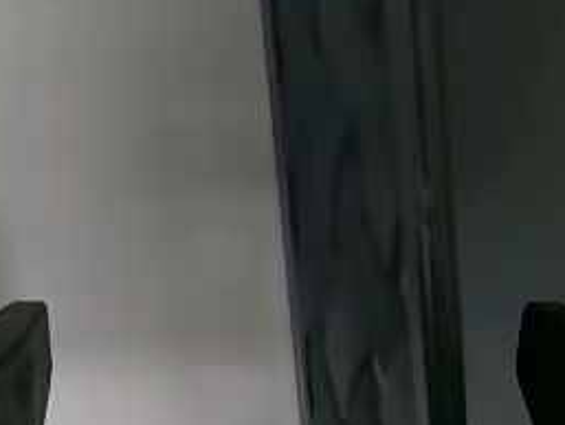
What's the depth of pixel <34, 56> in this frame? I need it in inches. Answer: around 4.6 in
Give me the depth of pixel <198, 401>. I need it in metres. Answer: around 0.128 m
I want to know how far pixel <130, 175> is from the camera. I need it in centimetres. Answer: around 12.1 cm
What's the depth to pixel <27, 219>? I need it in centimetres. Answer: around 11.8 cm
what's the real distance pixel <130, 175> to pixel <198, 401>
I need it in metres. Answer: around 0.035 m
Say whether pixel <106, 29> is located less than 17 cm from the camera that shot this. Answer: yes
